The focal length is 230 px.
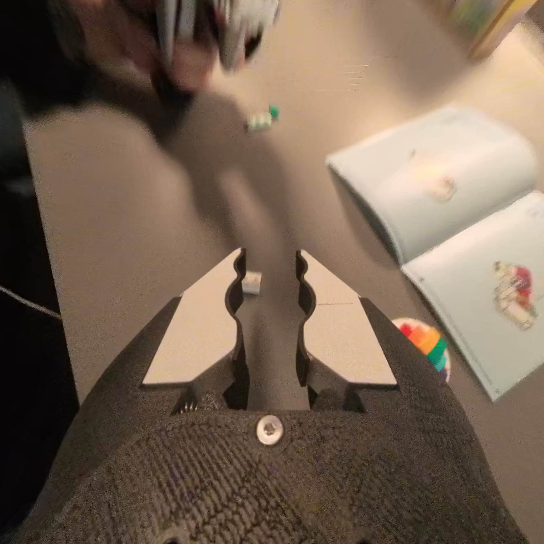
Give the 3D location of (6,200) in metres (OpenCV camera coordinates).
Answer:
(-0.227, -0.061, 0.195)

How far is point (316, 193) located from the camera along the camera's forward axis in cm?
21.5

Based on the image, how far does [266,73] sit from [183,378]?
1.007 ft

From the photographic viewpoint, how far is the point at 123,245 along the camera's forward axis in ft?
0.627

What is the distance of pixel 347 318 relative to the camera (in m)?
0.084

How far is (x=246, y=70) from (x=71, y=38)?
6.22 inches

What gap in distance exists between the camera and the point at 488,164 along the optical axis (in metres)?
0.212

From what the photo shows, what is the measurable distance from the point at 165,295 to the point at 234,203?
9.9 cm

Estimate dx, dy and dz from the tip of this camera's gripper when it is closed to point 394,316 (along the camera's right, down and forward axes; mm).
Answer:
(103, 50, 38)

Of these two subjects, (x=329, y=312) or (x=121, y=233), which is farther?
(x=121, y=233)

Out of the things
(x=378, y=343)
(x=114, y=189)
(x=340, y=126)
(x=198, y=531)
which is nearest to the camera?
(x=198, y=531)

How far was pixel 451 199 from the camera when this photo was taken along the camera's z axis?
7.98 inches

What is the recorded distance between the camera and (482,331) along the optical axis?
7.42 inches

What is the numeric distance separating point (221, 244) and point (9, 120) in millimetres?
348

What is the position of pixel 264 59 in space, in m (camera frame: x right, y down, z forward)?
(-0.008, -0.235, 0.252)

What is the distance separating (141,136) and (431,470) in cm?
28.7

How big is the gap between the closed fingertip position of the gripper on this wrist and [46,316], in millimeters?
196

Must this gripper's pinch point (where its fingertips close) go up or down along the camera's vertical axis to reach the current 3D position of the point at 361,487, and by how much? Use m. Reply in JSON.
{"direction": "down", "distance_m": 0.053}

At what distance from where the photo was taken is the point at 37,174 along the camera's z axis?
0.661 feet

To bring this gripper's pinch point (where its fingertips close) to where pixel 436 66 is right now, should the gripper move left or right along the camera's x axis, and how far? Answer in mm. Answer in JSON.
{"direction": "right", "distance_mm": 192}

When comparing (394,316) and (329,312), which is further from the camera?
(394,316)

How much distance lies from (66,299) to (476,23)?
0.496 m

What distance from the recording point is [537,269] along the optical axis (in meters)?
0.202

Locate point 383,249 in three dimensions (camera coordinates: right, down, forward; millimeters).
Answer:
(100, -20, 205)

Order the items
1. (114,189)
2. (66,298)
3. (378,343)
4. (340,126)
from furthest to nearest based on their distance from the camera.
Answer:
1. (340,126)
2. (114,189)
3. (66,298)
4. (378,343)

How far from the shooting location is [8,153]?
0.319 m
